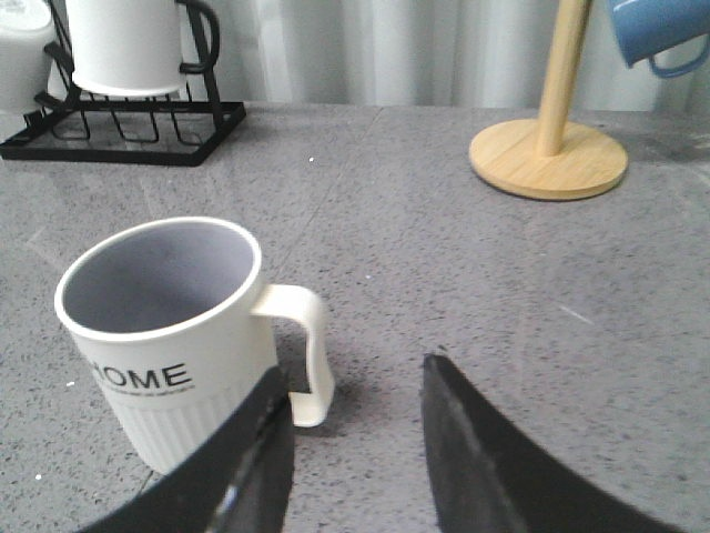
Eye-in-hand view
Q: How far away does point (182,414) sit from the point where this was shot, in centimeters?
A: Around 22.2 cm.
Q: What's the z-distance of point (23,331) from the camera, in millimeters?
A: Somewhere near 345 mm.
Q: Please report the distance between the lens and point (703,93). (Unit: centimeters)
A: About 55.2 cm from the camera.
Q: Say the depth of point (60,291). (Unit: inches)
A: 8.5 in from the camera.
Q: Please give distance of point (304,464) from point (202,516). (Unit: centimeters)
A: That's roughly 20.3 cm.
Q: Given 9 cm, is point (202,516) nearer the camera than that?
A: yes
